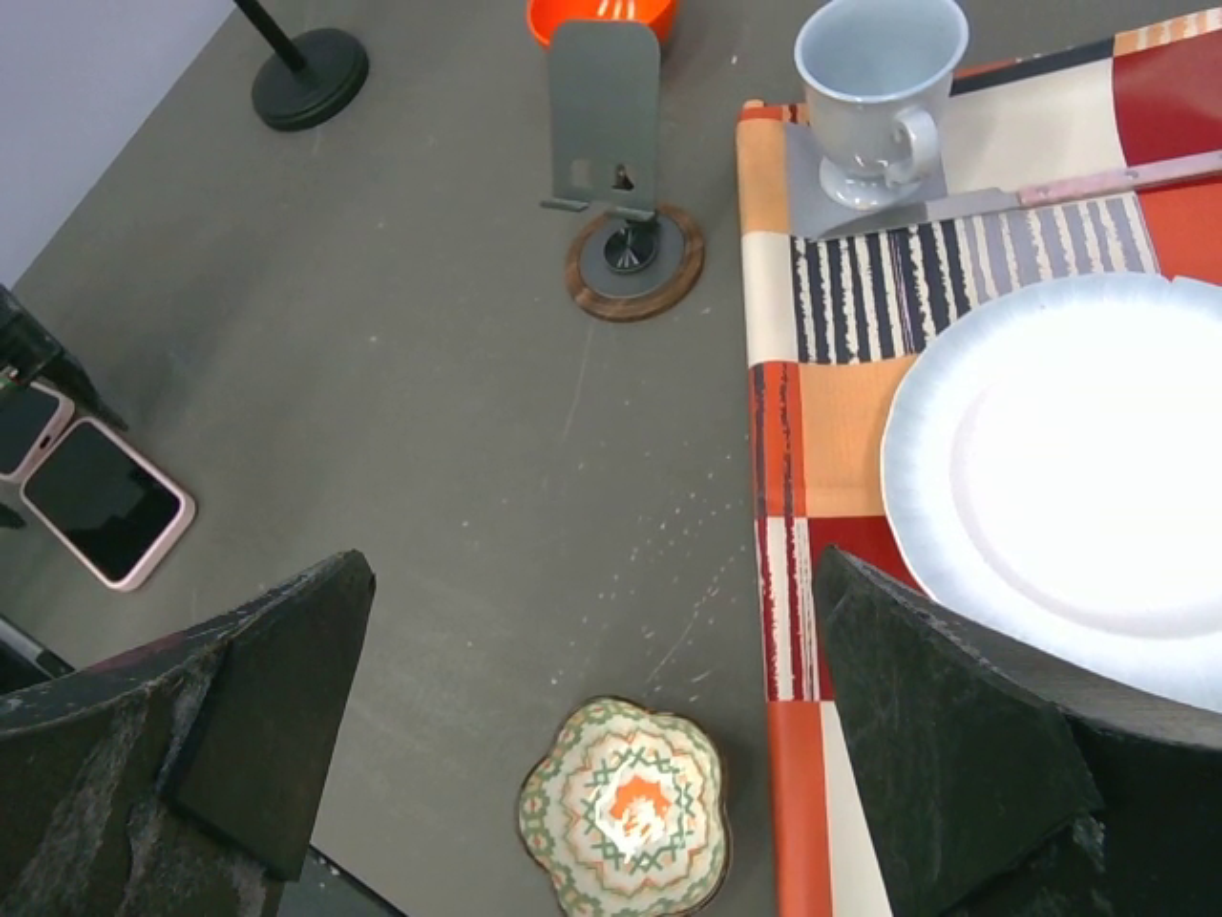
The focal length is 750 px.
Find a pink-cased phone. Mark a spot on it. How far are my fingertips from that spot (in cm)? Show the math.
Where the fingertips would meet: pixel (592, 566), depth ≈ 14.9 cm
Pink-cased phone: pixel (86, 428), depth ≈ 55.7 cm
Forward = object depth - fingertip depth = 55.7 - 14.9 = 40.8 cm
Right of the fingertips ≈ -39.1 cm
Down from the fingertips ≈ -4.7 cm
Straight-line distance = √(forward² + right² + down²) = √(40.8² + (-39.1)² + (-4.7)²) = 56.7 cm
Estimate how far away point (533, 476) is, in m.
0.452
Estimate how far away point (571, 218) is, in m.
0.527
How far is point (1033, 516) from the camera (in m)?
0.349
